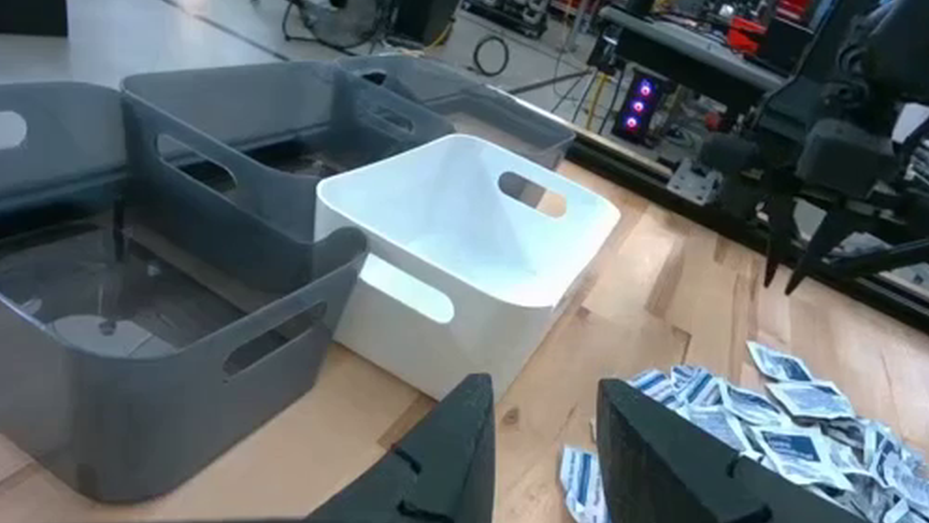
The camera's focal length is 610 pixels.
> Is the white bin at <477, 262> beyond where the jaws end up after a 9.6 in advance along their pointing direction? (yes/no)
yes
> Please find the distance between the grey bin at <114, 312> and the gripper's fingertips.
roughly 12.9 in
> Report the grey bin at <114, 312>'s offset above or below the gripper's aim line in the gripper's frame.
2.9 in down
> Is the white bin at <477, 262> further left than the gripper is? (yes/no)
yes
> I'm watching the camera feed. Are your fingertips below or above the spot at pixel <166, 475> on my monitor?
above
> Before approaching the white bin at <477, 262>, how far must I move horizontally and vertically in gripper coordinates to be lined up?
1.0 in left / 3.4 in down
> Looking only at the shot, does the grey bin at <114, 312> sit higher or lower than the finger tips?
higher
